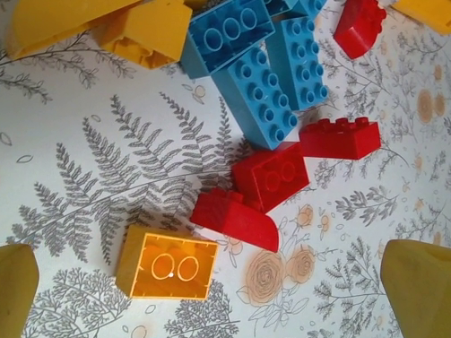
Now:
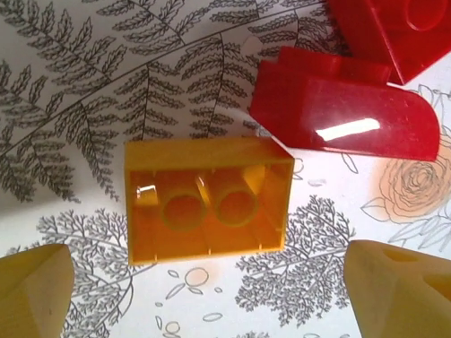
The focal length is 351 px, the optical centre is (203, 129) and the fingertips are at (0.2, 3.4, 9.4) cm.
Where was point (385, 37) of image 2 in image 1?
[258, 191]
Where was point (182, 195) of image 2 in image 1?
[165, 255]
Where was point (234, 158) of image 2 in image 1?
[192, 238]
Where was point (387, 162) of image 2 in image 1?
[251, 263]
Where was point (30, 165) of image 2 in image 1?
[68, 231]
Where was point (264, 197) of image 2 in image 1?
[201, 265]
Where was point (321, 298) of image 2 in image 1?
out of view
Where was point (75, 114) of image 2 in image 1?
[104, 203]
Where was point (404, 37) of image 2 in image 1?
[264, 193]
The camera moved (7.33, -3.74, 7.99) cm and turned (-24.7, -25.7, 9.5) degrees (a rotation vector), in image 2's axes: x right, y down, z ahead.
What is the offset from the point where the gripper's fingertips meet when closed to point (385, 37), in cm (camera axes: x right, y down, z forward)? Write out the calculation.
Match in image 1: (258, 191)
Lens distortion: small
Without the rotation = (258, 191) rotated by (24.7, 25.7, -9.5) degrees = (450, 3)
Disparity in x = 450 - 385 = 65 px
Pixels from centre = 450 - 203 = 247 px
Depth = (focal length * move right - pixels from centre * move ahead) / disparity = (351 * 7.33 - 247 * 7.99) / 65 = (2572.83 - 1973.53) / 65 = 599.3 / 65 = 9.2 cm
Right of the camera = (x - centre x) * depth / focal length = (385 - 203) * 9.2 / 351 = 4.8 cm
Down from the camera = (y - centre y) * depth / focal length = (37 - 129) * 9.2 / 351 = -2.4 cm
Offset = (right, down, depth) - fingertips = (4.8, -2.4, 9.2) - (0.2, 3.4, 9.4) = (4.6, -5.8, -0.2) cm
Between the fingers? no
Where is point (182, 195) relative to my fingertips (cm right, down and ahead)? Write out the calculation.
Match in image 1: (165, 255)
Lens distortion: small
Without the rotation = (165, 255) rotated by (24.7, 25.7, -9.5) degrees = (336, 90)
Disparity in x = 336 - 182 = 154 px
Pixels from centre = 336 - 203 = 133 px
Depth = (focal length * move right - pixels from centre * move ahead) / disparity = (351 * 7.33 - 133 * 7.99) / 154 = (2572.83 - 1062.67) / 154 = 1510.16 / 154 = 9.8 cm
Right of the camera = (x - centre x) * depth / focal length = (182 - 203) * 9.8 / 351 = -0.6 cm
Down from the camera = (y - centre y) * depth / focal length = (195 - 129) * 9.8 / 351 = 1.8 cm
Offset = (right, down, depth) - fingertips = (-0.6, 1.8, 9.8) - (0.2, 3.4, 9.4) = (-0.8, -1.6, 0.4) cm
Between the fingers? maybe
